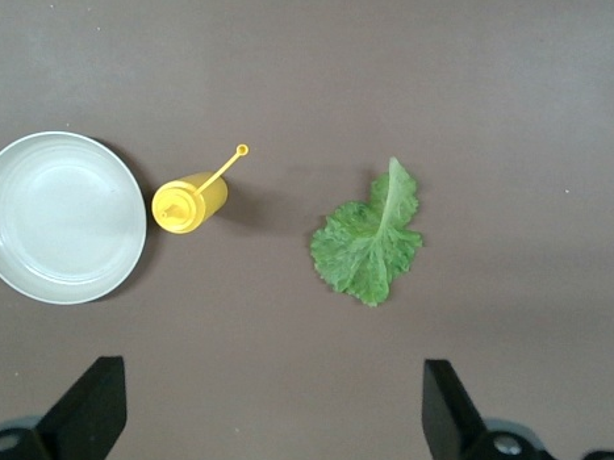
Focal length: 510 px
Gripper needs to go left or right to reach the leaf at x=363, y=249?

Right.

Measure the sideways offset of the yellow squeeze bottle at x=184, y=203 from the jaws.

9.6 centimeters to the left.

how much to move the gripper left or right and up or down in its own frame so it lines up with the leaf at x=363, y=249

7.3 centimeters to the right and 5.9 centimeters down.

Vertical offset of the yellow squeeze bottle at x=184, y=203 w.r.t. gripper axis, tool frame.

1.3 centimeters up.

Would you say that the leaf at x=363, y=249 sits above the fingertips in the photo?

Yes.

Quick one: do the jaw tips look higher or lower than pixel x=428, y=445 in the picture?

Higher.

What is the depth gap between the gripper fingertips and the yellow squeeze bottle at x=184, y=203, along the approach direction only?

~27.9 centimeters.

